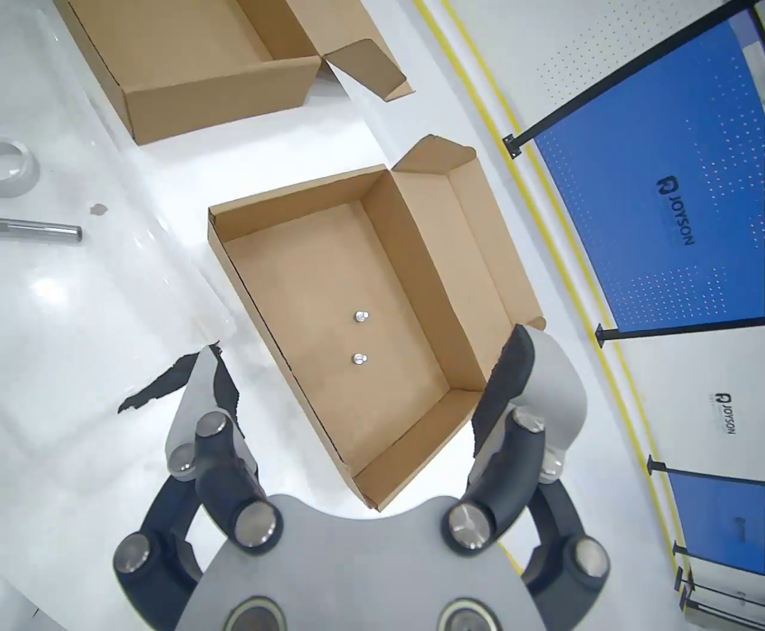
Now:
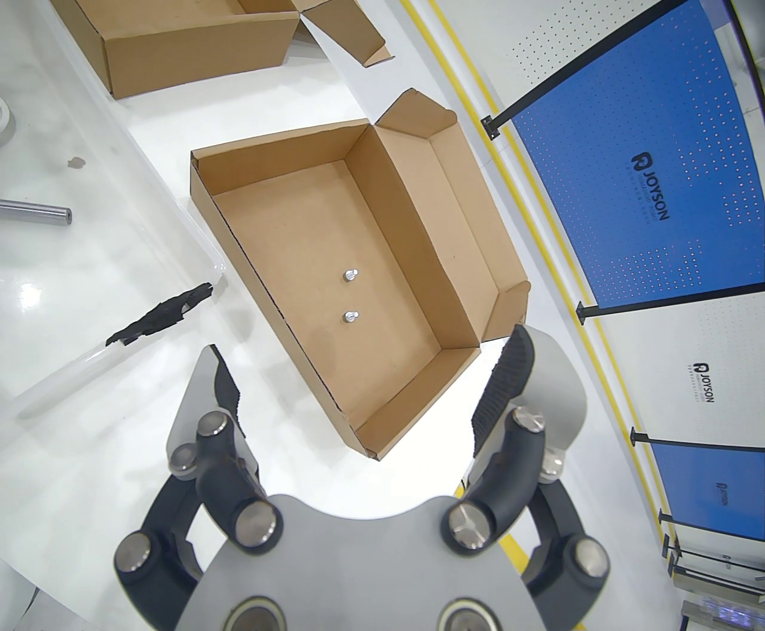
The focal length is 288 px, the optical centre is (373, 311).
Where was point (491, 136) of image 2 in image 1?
[512, 155]
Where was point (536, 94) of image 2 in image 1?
[560, 113]
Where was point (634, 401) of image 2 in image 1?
[652, 429]
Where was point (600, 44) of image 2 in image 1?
[627, 65]
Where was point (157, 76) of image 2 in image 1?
[179, 123]
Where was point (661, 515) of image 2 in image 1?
[675, 547]
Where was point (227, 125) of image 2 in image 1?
[246, 168]
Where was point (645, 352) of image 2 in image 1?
[665, 379]
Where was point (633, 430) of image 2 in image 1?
[651, 458]
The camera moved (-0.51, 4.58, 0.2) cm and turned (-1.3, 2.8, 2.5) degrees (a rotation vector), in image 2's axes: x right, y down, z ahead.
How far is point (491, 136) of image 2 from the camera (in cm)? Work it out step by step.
In image 1: (512, 155)
Lens distortion: too large to triangulate
Estimated depth ≈ 172.7 cm
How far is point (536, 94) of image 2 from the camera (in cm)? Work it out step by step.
In image 1: (560, 113)
Lens distortion: too large to triangulate
Estimated depth ≈ 143.6 cm
